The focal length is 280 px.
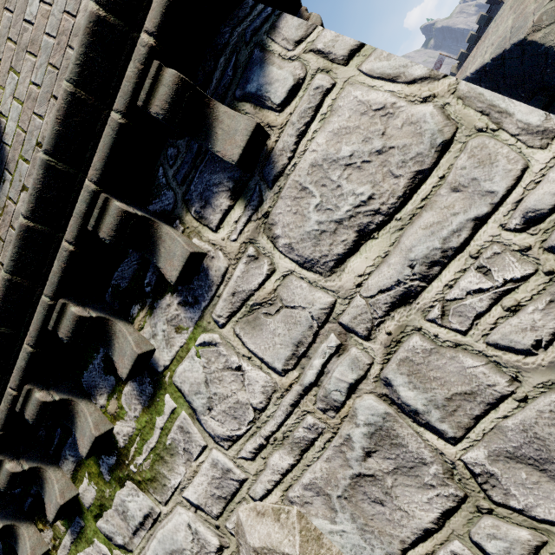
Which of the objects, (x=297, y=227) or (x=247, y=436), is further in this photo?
(x=247, y=436)

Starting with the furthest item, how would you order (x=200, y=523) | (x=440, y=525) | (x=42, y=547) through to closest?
(x=42, y=547)
(x=200, y=523)
(x=440, y=525)

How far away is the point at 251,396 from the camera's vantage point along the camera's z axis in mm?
2127

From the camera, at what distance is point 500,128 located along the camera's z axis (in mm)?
1523

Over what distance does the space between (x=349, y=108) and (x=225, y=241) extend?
1.23 meters

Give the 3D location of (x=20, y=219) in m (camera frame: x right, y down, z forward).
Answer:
(-2.05, -0.46, 2.22)

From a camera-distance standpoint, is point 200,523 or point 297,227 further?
point 200,523

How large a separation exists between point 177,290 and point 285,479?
1681 mm

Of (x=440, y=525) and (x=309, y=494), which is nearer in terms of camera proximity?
(x=440, y=525)

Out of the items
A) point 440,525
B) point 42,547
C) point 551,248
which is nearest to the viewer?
point 551,248

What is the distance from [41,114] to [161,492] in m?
3.32

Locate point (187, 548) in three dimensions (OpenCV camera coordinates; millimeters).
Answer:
(-786, 2375, 2432)

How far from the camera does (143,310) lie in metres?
2.49

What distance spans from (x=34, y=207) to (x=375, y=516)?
3346 mm

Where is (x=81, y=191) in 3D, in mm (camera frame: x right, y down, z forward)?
(-1568, -689, 2215)

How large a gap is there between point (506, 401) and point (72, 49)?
362 cm

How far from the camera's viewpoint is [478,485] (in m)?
1.61

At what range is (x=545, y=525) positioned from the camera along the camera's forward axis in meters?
1.50

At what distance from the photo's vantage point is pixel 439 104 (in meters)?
1.62

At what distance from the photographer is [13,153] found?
2309mm

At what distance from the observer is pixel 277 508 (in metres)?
2.07

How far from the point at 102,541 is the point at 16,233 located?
3132mm

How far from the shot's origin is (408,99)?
1.66 meters
